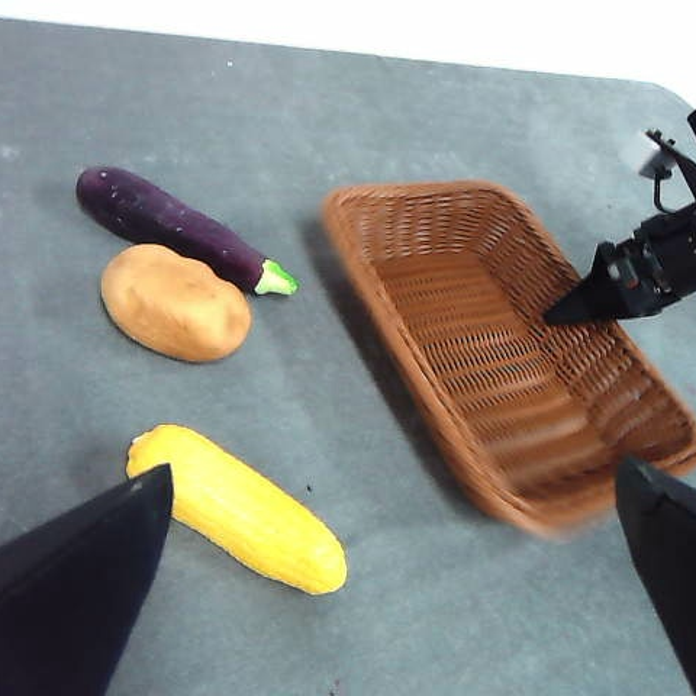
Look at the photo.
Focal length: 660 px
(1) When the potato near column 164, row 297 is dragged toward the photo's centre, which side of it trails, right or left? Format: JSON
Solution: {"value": "left"}
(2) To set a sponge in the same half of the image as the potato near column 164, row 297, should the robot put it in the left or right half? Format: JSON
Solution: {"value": "left"}
